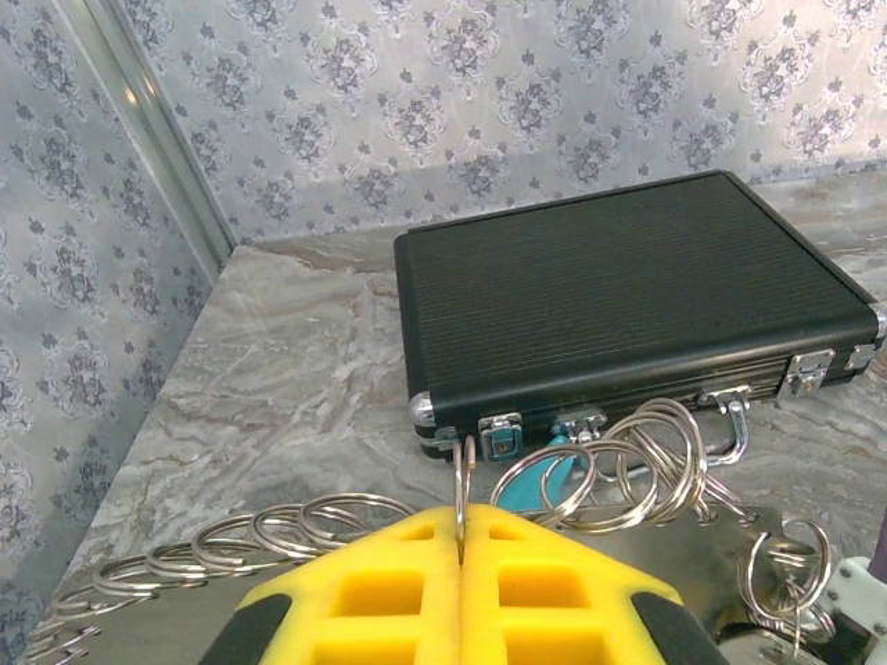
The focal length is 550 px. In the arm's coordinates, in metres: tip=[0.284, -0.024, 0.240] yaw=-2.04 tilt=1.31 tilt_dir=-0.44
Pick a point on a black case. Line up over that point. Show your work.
Black case: at (624, 305)
Going straight down, the gripper lands: below the image
Offset right in the image ≈ 0.093 m
Offset up in the image ≈ 0.240 m
Image right, in the arm's axes = (cos(yaw), sin(yaw)) = (cos(-2.04), sin(-2.04)) = (-0.452, -0.892)
Image up, in the arm's axes = (-sin(yaw), cos(yaw)) = (0.892, -0.452)
Move = offset right × image right + offset up × image up = 0.093 × (-0.452, -0.892) + 0.240 × (0.892, -0.452) = (0.172, -0.191) m
Goal = tip + move = (0.284, -0.024) + (0.172, -0.191) = (0.456, -0.215) m
Distance to move = √(0.172² + (-0.191)²) = 0.257 m
Lined up before the move (within 0.02 m)? 0.257 ≥ 0.02, so no
